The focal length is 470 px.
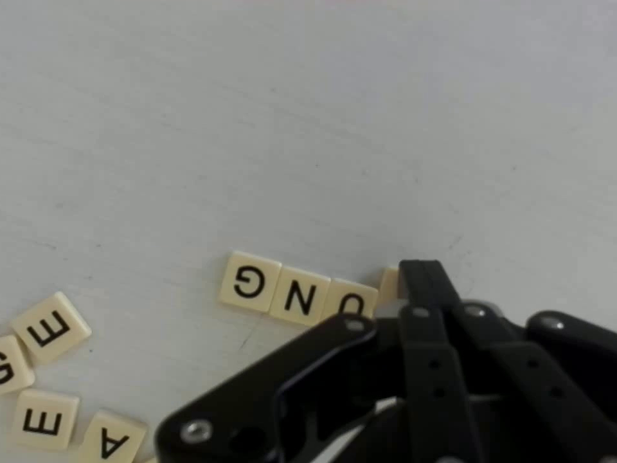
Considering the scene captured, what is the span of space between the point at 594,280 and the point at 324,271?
0.368 feet

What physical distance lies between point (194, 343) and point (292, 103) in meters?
0.09

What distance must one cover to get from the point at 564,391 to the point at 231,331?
4.64 inches

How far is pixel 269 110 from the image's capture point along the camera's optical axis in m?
0.17

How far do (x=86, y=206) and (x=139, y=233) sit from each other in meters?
0.02

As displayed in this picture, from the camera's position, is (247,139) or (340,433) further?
(247,139)

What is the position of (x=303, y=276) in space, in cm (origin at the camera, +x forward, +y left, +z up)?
(17.2, 0.2, -1.7)

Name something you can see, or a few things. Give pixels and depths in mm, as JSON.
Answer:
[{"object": "white desk", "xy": [180, 128], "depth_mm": 167}, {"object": "cream tile", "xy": [389, 286], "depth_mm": 178}]

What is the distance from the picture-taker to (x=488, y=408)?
0.301 ft

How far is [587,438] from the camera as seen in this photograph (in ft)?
0.23

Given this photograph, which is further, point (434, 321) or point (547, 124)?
point (547, 124)

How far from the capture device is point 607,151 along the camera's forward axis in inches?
7.17

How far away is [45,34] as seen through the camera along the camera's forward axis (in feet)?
0.53

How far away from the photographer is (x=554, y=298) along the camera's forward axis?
0.19 meters

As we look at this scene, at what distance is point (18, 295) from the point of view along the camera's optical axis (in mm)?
168

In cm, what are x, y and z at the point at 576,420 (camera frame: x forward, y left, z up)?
(7.7, -4.5, -3.2)

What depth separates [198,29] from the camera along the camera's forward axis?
165 mm

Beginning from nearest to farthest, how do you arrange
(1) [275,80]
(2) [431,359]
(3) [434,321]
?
(2) [431,359]
(3) [434,321]
(1) [275,80]
